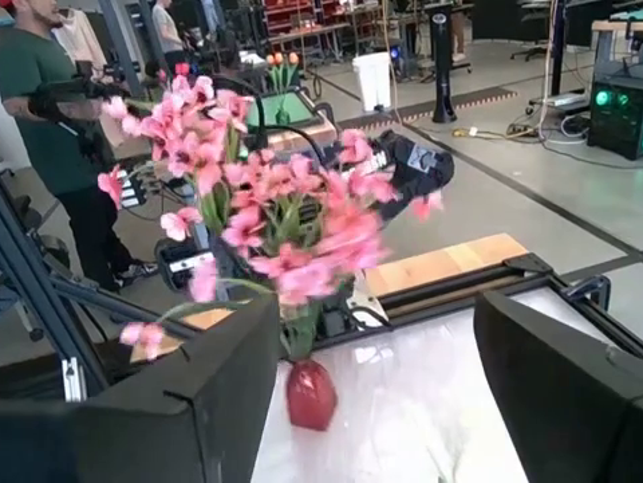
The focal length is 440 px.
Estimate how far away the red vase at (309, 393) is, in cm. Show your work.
Real size ≈ 6.6 cm
Opposite edges: (286, 393), (336, 393)
Size in pixels = 336 − 286 = 50 px
Distance from the camera = focal length × real size / size in pixels = 440 × 6.6 / 50 = 58.1 cm
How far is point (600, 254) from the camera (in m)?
2.200
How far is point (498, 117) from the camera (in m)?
4.398
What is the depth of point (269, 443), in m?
0.556
